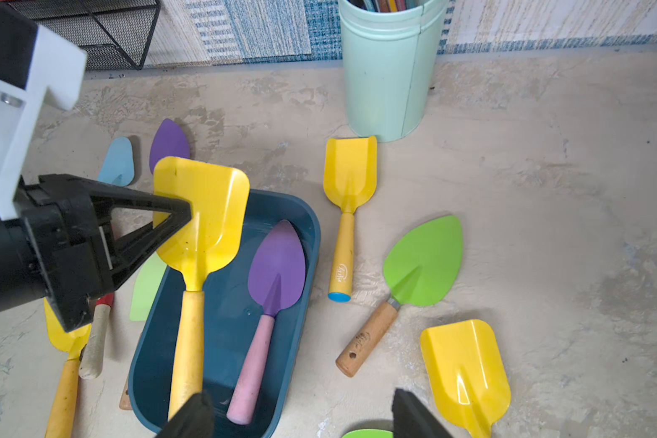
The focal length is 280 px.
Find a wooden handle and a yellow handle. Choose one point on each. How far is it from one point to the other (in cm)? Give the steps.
Wooden handle: pixel (361, 345), depth: about 28.7 cm
Yellow handle: pixel (188, 364), depth: about 21.7 cm
Offset across the image: about 14.8 cm
Depth offset = 28.7 - 21.7 = 7.0 cm
Total distance = sqrt(offset across the image^2 + depth offset^2) = sqrt(14.8^2 + 7.0^2) = 16.4 cm
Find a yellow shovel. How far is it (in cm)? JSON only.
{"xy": [199, 250], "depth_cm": 23.5}
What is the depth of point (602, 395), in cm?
25.9
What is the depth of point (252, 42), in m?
0.50
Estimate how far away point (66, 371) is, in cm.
36.3
